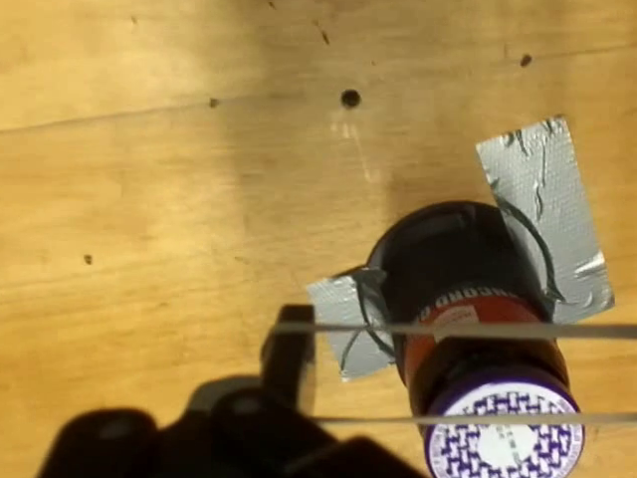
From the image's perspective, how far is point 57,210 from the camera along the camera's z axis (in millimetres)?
400

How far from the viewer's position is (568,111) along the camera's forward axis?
1.224 feet

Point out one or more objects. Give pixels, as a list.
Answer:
- pale rubber band (629, 332)

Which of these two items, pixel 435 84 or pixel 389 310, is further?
pixel 389 310

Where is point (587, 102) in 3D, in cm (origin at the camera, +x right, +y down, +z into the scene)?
(14.1, -7.2, 37.1)

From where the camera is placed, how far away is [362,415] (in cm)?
45.9

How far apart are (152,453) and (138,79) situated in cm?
29.1

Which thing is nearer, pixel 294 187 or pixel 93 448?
pixel 93 448

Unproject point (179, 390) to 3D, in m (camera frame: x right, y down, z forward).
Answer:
(-0.083, 0.091, 0.449)

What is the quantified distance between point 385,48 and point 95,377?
0.257 metres

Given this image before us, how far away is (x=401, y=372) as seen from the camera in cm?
35.3

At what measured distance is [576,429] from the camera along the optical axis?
29.2 cm

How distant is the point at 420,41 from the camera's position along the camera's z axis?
1.178 ft

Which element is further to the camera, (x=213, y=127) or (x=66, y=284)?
(x=66, y=284)

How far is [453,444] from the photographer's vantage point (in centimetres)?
29.5

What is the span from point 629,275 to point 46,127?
33.0 cm

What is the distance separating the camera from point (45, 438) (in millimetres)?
464

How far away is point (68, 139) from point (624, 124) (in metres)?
0.290
